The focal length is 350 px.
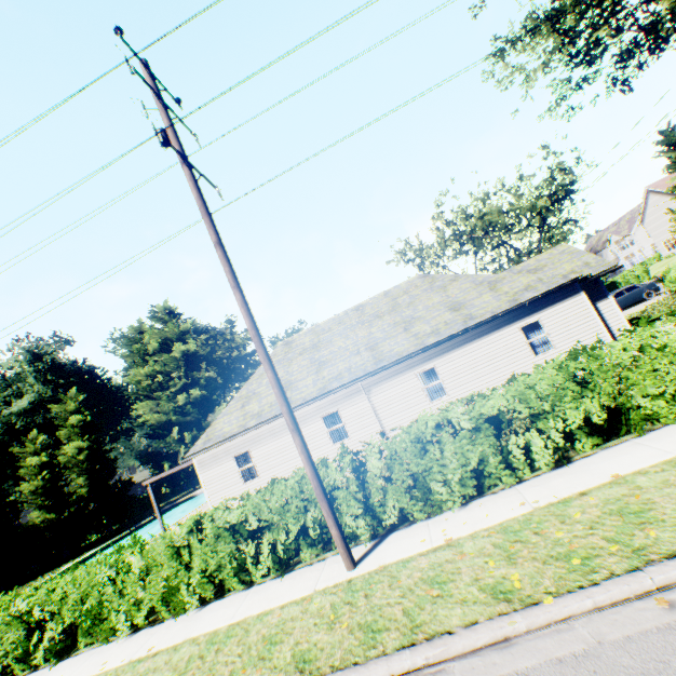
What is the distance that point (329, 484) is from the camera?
7.34 meters

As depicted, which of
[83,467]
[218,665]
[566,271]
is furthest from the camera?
[83,467]

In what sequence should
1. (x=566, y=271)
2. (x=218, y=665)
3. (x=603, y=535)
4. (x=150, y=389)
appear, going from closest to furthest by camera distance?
(x=603, y=535) < (x=218, y=665) < (x=566, y=271) < (x=150, y=389)

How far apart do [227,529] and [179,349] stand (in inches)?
1587

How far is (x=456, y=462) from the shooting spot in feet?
22.3

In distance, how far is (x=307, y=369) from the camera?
18938 millimetres

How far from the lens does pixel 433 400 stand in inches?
643

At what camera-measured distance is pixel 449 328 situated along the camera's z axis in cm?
1615

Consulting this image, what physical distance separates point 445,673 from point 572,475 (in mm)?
3992

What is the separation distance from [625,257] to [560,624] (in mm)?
85370

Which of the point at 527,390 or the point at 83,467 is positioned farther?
the point at 83,467

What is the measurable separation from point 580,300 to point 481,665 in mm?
15629

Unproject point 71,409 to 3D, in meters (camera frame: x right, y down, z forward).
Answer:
(-30.24, 8.17, 39.32)

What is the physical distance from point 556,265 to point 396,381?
31.7 ft

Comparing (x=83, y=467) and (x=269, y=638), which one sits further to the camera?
(x=83, y=467)

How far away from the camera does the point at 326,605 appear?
551 centimetres

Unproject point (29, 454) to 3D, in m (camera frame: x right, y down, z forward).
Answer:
(-30.28, 11.42, 34.04)

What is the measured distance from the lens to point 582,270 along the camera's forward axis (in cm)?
1564

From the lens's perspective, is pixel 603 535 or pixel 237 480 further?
pixel 237 480

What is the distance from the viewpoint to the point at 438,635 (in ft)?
12.9

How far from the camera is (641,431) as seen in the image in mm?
6270

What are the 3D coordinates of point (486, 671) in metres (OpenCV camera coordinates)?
(1.45, 3.26, 3.41)

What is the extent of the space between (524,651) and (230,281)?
698cm
